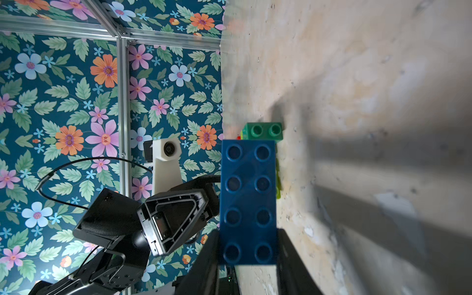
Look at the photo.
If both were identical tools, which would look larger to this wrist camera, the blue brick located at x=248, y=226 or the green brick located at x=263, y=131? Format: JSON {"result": "the blue brick"}
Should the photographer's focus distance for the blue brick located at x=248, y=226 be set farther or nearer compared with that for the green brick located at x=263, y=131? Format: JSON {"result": "nearer"}
